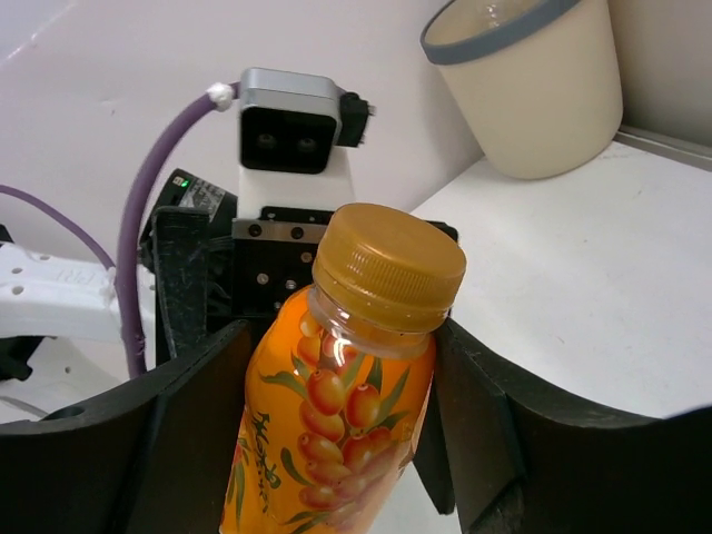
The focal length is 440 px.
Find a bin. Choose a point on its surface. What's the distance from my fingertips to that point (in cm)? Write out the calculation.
Where the fingertips would meet: at (342, 327), depth ≈ 14.9 cm
Bin: at (545, 111), depth ≈ 57.8 cm
Ahead = object depth − fingertip depth = 57.8 − 14.9 = 42.9 cm
Right of the fingertips ≈ 25.3 cm
Down from the fingertips ≈ -22.9 cm
Total distance = √(ahead² + right² + down²) = √(42.9² + 25.3² + (-22.9)²) = 54.8 cm
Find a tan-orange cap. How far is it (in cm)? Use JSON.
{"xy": [388, 267], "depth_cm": 10.5}
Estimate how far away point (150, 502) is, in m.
0.075
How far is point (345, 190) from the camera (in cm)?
22.0
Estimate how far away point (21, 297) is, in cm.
31.9
